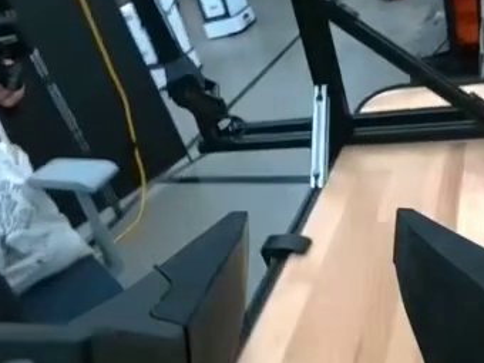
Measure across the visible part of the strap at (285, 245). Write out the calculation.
Physical size ≈ 6.2 cm
Edges: (261, 253), (308, 238)
Size in the image = √((308 - 261)² + (253 - 238)²) = 49 px
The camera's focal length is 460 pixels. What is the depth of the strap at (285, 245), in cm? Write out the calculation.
Depth = focal length × physical size / size in the image = 460 × 6.2 / 49 = 58.2 cm
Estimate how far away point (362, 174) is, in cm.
65.0
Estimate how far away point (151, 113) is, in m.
2.691
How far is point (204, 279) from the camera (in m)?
0.070
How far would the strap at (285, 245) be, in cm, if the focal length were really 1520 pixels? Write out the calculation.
Depth = focal length × physical size / size in the image = 1520 × 6.2 / 49 = 192.3 cm
